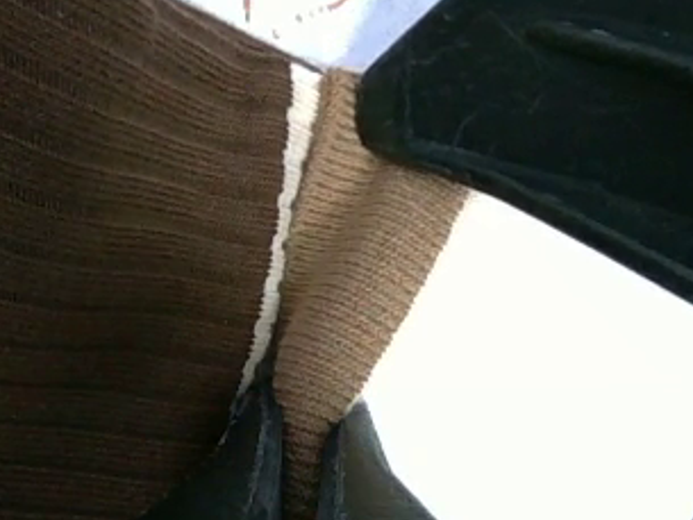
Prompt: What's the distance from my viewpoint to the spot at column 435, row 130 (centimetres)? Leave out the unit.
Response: 13

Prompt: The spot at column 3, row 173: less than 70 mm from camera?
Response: Nope.

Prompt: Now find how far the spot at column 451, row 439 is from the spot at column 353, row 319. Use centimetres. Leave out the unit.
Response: 7

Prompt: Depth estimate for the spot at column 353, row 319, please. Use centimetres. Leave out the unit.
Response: 14

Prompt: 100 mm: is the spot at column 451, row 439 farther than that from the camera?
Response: Yep.

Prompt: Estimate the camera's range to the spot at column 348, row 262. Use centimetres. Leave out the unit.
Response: 14

